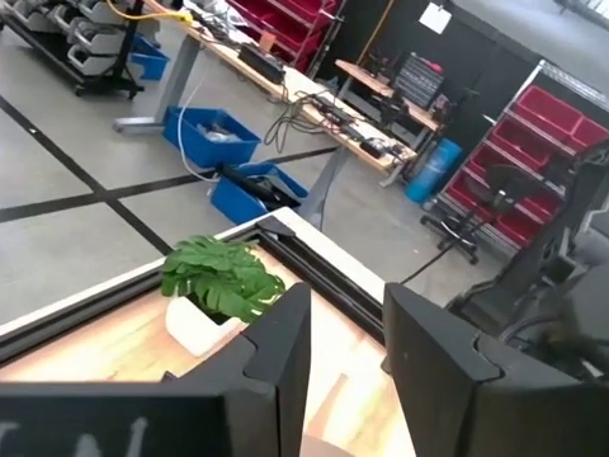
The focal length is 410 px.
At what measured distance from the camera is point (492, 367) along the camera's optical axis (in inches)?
2.46

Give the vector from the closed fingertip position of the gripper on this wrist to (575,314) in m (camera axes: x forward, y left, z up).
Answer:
(0.149, -0.162, -0.035)

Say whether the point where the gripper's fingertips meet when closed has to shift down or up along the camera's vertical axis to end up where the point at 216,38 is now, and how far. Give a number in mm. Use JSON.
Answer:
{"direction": "up", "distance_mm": 1020}

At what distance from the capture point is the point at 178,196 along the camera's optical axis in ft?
7.624

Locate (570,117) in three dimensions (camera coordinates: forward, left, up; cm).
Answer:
(399.0, -263.1, 109.9)

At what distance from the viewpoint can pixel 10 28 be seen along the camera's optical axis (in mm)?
2753

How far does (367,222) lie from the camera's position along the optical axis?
11.075 ft

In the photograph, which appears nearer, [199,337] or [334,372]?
[199,337]

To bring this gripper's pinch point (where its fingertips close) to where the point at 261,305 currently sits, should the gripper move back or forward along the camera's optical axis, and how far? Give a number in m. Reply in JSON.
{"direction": "forward", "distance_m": 0.315}

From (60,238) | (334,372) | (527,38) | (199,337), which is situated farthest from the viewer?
(527,38)

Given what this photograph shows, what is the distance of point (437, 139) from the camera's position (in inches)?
165.69

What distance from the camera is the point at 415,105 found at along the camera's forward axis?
4180 millimetres

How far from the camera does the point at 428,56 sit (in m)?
4.386

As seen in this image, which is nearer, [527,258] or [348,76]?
[527,258]

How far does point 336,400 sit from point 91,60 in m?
2.802

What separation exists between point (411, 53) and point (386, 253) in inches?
100.09

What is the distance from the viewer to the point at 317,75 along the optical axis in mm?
4825

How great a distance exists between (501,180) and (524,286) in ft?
12.727

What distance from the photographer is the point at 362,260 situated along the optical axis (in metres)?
2.809

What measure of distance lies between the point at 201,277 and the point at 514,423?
1.269 feet

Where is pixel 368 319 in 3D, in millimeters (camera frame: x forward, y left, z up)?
(678, -106, -150)

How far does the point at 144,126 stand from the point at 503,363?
114.60 inches

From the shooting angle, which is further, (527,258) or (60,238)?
(60,238)

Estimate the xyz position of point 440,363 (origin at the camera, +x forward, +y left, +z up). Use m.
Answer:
(0.071, -0.024, -0.024)

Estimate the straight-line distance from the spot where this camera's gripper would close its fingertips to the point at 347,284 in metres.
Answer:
0.622

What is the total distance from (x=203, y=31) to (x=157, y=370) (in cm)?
213.6

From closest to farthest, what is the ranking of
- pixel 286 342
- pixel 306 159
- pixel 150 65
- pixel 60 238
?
pixel 286 342, pixel 60 238, pixel 150 65, pixel 306 159
